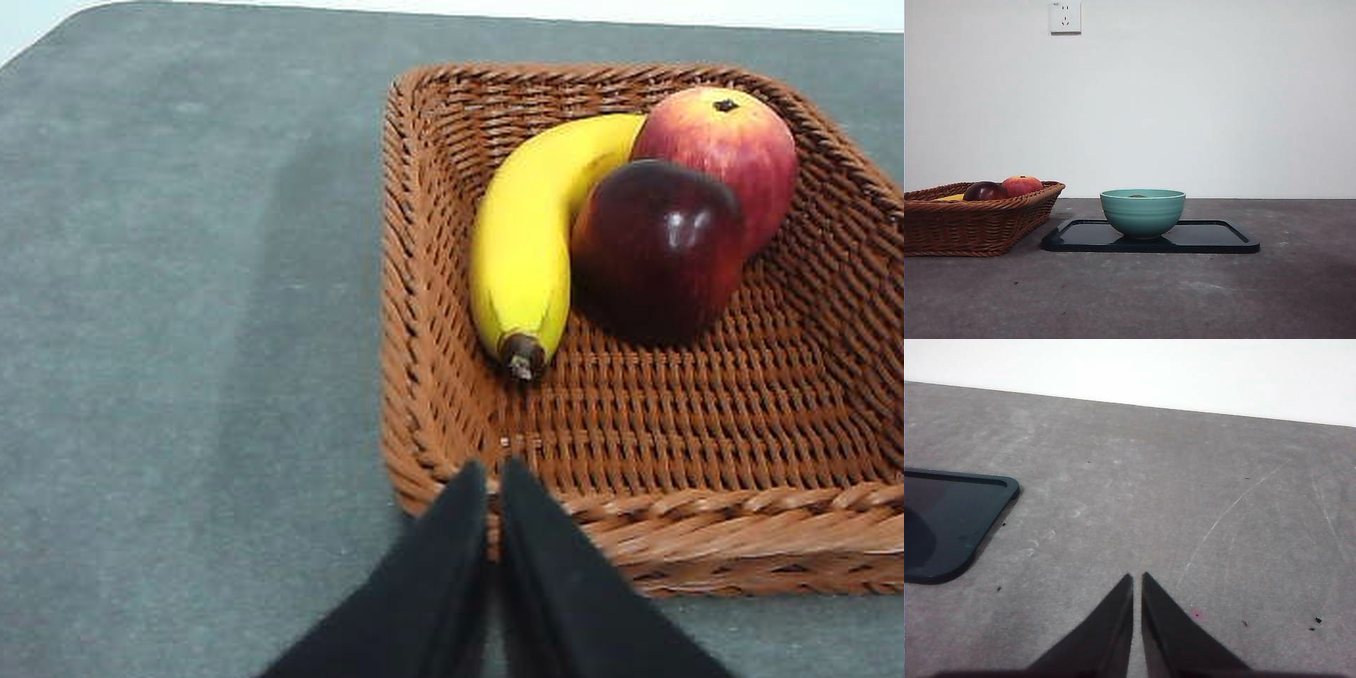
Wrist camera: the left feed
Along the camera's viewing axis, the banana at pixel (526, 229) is 0.319 m out.
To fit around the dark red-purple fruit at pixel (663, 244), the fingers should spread 0.059 m.
